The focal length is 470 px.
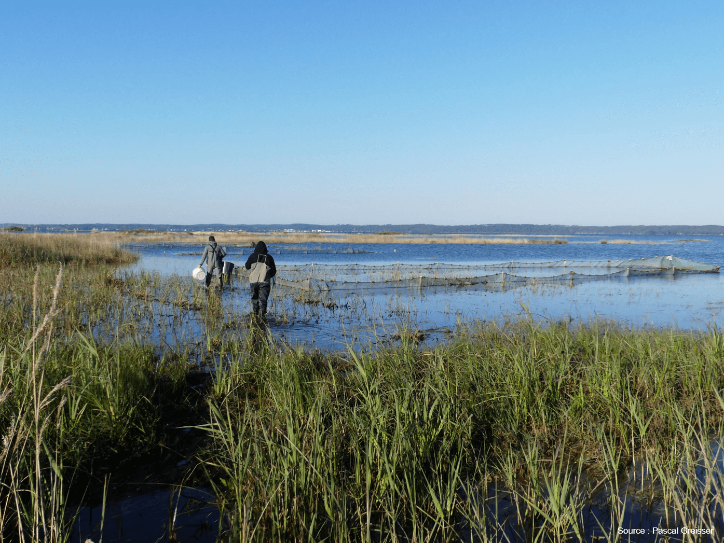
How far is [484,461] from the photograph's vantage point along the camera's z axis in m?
3.24

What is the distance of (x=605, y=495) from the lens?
3365mm

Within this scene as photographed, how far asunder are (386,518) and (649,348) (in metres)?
3.88

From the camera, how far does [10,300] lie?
9.56 meters

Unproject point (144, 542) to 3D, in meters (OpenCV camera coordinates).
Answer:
(-1.33, 1.66, 2.87)

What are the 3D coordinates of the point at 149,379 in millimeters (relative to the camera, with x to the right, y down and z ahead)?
(-2208, 1120, 4859)

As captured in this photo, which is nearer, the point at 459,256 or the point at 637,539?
the point at 637,539

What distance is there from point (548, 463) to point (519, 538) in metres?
1.04

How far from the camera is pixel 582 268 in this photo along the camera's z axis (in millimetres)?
25234

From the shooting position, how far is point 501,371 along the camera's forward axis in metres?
4.55

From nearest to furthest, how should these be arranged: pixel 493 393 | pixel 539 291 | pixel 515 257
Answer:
pixel 493 393, pixel 539 291, pixel 515 257

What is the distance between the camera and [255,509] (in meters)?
2.56

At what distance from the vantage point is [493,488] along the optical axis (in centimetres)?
351

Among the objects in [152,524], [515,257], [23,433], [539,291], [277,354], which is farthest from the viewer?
[515,257]

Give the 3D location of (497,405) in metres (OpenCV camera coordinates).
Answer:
(1.24, 1.22, 4.26)

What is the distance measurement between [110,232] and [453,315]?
82045 millimetres

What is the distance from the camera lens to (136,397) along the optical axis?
425 cm

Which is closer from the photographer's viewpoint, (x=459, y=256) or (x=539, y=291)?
(x=539, y=291)

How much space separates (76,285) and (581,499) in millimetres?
12859

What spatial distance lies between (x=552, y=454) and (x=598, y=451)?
36 cm

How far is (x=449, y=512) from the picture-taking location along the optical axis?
9.14 feet

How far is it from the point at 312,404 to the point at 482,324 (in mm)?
4951

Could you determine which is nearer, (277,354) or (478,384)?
(478,384)
